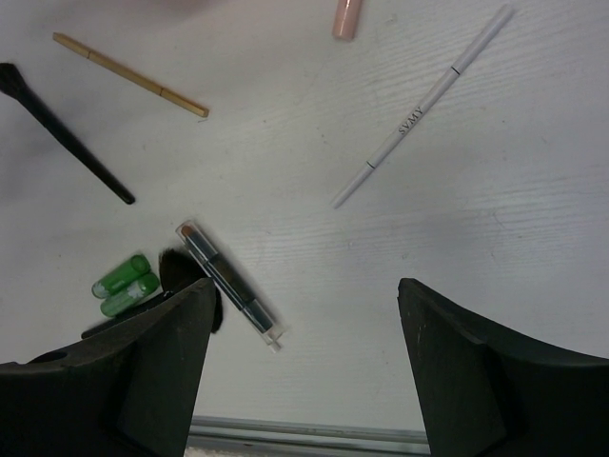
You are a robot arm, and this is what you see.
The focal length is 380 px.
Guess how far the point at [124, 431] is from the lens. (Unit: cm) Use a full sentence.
The estimated depth of the point at [124, 431] from the camera is 7.7 cm.
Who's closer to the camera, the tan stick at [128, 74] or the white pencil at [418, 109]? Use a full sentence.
Of the tan stick at [128, 74] and the white pencil at [418, 109], the lower depth value goes to the white pencil.
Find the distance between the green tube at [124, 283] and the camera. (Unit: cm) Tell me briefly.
The green tube at [124, 283] sits 33.7 cm from the camera.
